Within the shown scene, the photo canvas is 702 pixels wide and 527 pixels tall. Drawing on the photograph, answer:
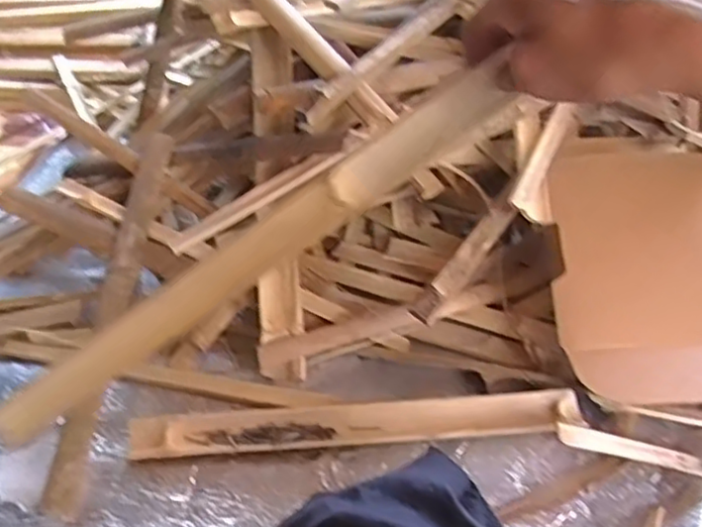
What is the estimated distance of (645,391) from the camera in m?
0.75

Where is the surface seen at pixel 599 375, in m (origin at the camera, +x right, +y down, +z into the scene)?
(0.282, 0.128, 0.760)

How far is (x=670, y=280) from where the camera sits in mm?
800

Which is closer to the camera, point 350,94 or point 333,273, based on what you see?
point 350,94

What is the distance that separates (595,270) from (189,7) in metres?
0.69

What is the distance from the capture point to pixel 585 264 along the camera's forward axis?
2.616ft

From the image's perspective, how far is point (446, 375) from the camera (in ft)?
2.74

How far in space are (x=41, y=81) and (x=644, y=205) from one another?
131.8 cm

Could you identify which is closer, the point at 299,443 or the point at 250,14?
the point at 299,443

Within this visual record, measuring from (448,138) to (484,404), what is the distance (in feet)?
1.38

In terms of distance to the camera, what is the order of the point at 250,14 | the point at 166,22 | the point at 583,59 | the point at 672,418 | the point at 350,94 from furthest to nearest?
1. the point at 166,22
2. the point at 250,14
3. the point at 350,94
4. the point at 672,418
5. the point at 583,59

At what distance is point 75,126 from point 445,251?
1.852 ft

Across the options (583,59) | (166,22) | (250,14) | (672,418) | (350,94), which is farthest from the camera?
(166,22)

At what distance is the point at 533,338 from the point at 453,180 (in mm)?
234

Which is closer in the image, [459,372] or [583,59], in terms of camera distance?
[583,59]

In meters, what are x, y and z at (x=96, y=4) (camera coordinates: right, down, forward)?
(-0.627, -0.638, 1.649)

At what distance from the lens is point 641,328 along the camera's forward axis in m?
0.78

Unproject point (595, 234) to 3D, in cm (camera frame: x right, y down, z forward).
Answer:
(29.4, -3.5, 80.6)

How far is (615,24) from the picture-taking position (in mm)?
323

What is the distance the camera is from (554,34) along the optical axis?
333mm

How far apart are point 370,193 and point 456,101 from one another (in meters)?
0.08

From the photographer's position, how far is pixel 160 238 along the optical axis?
0.90m

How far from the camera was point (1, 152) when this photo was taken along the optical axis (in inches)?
81.37
